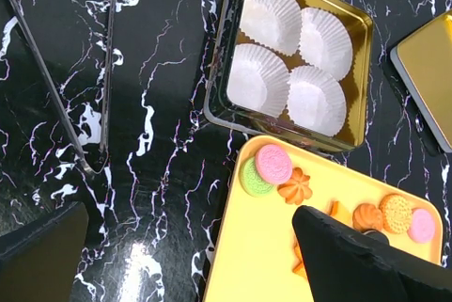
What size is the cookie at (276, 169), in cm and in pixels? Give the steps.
True size ≈ 4.5 cm
Edges: (264, 145), (283, 183)
Apparent size = √((283 - 264)² + (183 - 145)²) = 42 px
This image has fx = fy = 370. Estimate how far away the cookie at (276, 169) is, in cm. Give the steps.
Distance from the camera = focal length · true size / apparent size = 370 · 4.5 / 42 = 39.6 cm
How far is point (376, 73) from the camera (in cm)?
49.2
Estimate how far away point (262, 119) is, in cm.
35.8
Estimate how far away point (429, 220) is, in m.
0.47
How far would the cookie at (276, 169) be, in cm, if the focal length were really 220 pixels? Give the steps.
Distance from the camera = focal length · true size / apparent size = 220 · 4.5 / 42 = 23.6 cm
